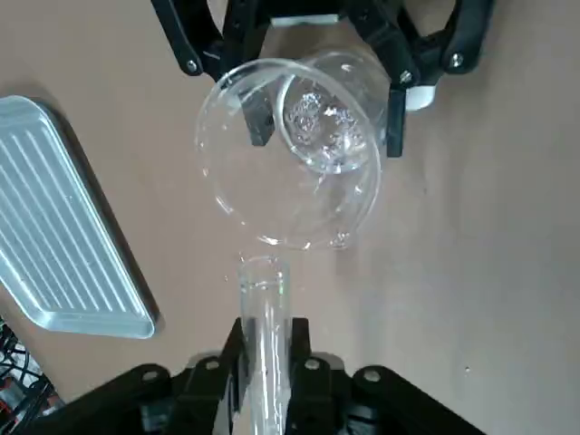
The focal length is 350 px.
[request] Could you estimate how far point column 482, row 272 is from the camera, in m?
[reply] Somewhere near 0.24 m.
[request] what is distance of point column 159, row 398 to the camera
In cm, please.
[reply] 10 cm, roughly.
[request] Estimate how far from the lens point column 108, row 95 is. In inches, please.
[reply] It's roughly 10 in from the lens.
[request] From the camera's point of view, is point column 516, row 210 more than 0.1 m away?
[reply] Yes.
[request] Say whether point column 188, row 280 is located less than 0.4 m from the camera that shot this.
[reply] Yes.
